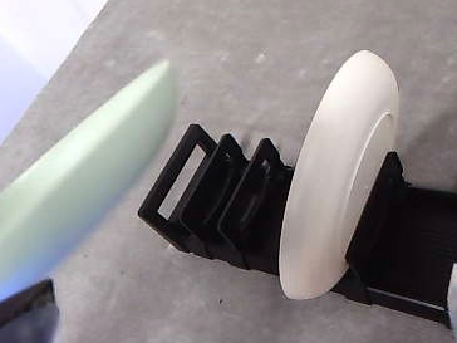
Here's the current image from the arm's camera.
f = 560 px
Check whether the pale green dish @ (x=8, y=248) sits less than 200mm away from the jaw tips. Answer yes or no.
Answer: yes
